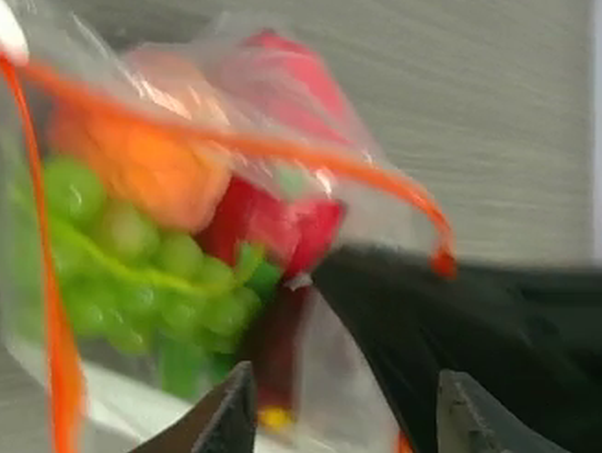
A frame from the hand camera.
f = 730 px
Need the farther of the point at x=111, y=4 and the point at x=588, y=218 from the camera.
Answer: point at x=588, y=218
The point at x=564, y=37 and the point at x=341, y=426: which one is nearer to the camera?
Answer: point at x=341, y=426
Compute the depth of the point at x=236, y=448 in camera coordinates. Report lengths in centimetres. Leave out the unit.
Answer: 11.6
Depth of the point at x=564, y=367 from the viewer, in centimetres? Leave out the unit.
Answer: 17.6
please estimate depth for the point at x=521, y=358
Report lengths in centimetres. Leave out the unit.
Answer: 18.4
